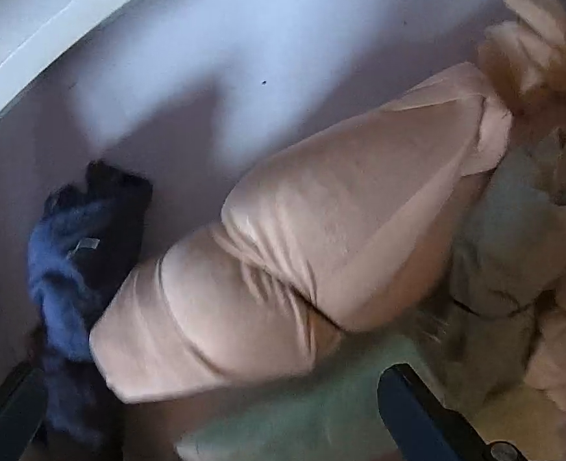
Of the spot at 429,428 and the spot at 78,429, which lies nearer to the camera? spot at 429,428
What depth does the camera see the spot at 402,430 at? I need it in m. Leave out the unit. 0.095
From where the camera stands, is the spot at 512,88 or the spot at 412,382 closer? spot at 412,382
What is the true 3D distance from the spot at 412,382 to the spot at 512,88? I need it in m. Leave out the unit. 0.135
